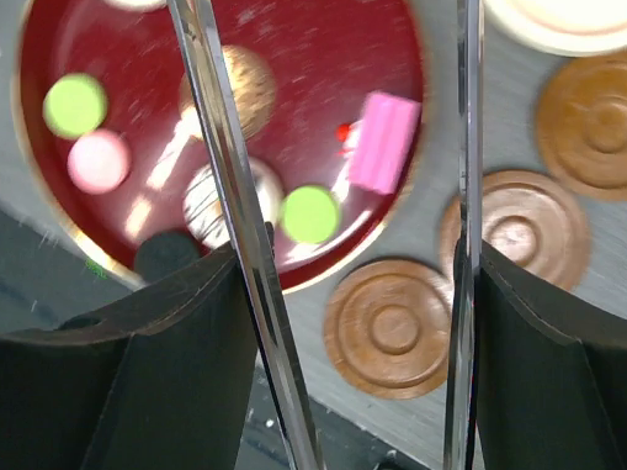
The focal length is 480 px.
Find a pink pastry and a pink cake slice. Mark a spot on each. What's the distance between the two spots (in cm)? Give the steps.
Pink pastry: pixel (99, 159), depth ≈ 36.3 cm
Pink cake slice: pixel (388, 122), depth ≈ 32.8 cm
Offset in the image plane ≈ 21.9 cm
Depth offset = 36.3 − 32.8 = 3.5 cm
Straight-line distance = √(offset in the image plane² + depth offset²) = √(21.9² + 3.5²) = 22.2 cm
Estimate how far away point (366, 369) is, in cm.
36.8
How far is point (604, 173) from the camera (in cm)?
34.2
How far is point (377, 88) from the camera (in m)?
0.353
